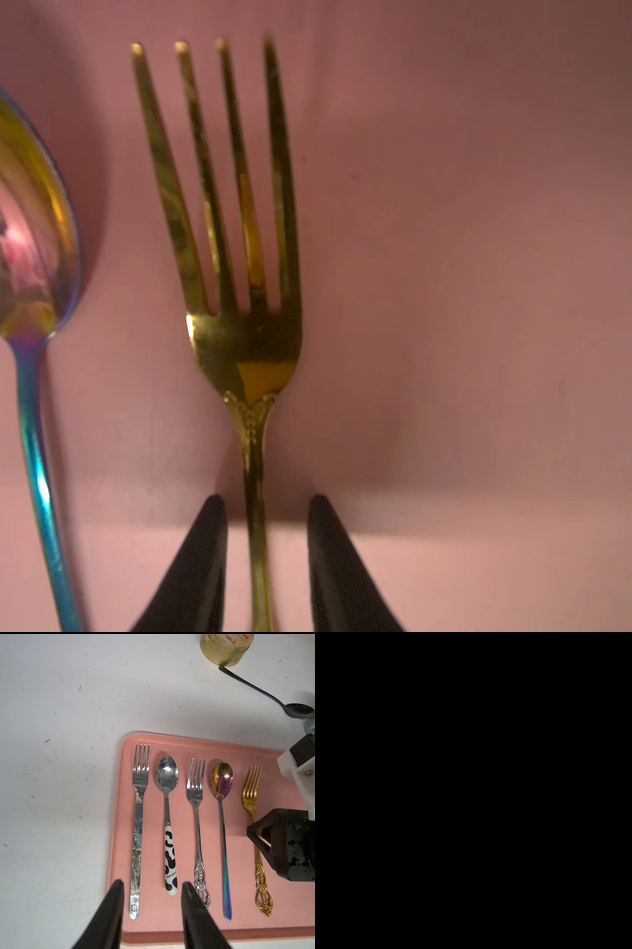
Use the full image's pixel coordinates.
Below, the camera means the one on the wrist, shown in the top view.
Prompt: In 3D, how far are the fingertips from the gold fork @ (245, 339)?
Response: Around 47 mm.

